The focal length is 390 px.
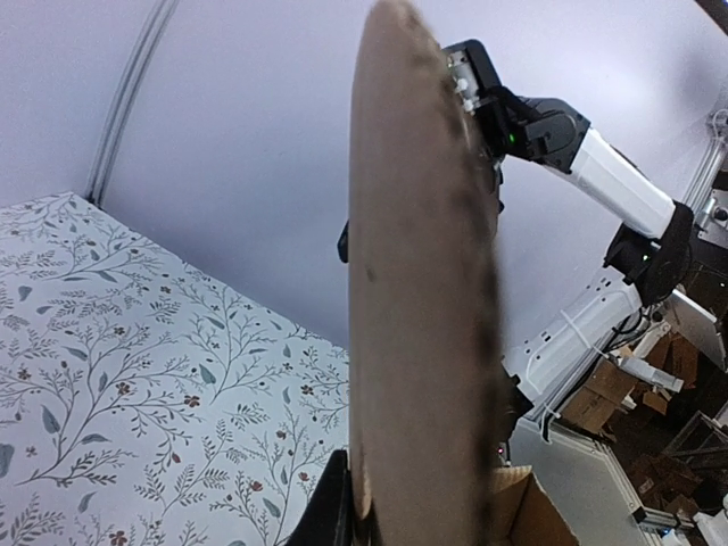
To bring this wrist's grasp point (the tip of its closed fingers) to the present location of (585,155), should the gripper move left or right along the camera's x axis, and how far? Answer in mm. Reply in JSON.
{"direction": "right", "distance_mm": 214}

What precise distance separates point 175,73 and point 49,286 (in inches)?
16.99

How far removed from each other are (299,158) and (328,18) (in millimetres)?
242

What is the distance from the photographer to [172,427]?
0.327 metres

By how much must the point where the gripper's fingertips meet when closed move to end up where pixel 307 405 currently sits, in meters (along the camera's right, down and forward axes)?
(-0.067, 0.122, 0.370)

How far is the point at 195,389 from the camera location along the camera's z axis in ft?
1.271

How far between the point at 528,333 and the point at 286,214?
49.1 cm

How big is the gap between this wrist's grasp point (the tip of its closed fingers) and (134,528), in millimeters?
261

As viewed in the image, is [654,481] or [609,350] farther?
[654,481]

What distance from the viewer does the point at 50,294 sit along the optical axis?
14.44 inches

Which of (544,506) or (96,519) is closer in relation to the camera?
(544,506)

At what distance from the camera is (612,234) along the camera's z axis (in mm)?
605

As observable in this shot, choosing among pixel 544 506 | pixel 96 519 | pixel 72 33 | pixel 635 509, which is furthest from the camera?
pixel 635 509

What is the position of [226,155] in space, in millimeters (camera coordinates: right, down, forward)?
(-229, -191, 619)

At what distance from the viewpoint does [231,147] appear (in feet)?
2.018

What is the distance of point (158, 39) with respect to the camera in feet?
1.856

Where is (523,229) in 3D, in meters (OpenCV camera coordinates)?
(0.278, -0.064, 0.621)

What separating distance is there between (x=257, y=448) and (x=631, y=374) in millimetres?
804

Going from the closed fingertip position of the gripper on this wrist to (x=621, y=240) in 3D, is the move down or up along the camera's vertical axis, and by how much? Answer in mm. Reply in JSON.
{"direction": "up", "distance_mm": 85}

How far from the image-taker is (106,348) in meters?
0.359

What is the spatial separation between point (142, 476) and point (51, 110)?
0.557 m

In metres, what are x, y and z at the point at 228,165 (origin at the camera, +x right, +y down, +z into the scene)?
(-0.228, -0.173, 0.624)

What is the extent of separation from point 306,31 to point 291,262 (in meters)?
0.393

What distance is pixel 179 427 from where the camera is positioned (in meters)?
0.332

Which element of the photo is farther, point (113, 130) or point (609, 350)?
point (609, 350)

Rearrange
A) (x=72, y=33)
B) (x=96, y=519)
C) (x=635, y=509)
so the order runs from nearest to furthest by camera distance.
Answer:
1. (x=96, y=519)
2. (x=72, y=33)
3. (x=635, y=509)

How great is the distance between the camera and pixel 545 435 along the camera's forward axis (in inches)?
26.60
